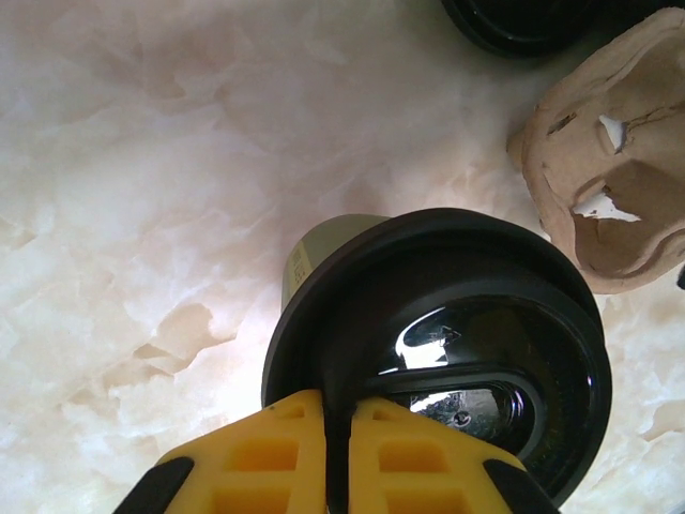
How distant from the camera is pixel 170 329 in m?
0.195

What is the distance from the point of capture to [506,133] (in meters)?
0.206

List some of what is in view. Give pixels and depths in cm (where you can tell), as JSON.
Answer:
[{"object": "loose black lid", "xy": [524, 16]}, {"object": "pulp cup carrier", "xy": [610, 182], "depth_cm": 21.8}]

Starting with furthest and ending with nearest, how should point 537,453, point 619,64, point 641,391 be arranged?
point 641,391 → point 619,64 → point 537,453

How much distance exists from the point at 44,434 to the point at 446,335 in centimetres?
20.2

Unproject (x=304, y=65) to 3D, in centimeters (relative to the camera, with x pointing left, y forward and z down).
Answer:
(1.3, 18.0, -8.4)

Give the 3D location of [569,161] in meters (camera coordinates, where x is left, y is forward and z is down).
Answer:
(-0.119, 0.212, -0.050)

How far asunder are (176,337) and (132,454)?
2.57 inches

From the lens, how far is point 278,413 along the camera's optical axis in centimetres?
8.0

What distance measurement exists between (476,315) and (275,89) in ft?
0.444

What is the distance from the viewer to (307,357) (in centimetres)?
9.7

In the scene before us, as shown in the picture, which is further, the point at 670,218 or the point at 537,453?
the point at 670,218

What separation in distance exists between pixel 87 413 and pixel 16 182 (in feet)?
0.355

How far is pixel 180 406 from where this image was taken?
20.5 cm

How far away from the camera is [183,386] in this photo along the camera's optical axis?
20.3 centimetres

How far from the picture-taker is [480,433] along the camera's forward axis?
0.104 meters

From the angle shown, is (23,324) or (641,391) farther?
(641,391)

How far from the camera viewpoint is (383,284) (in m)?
0.089
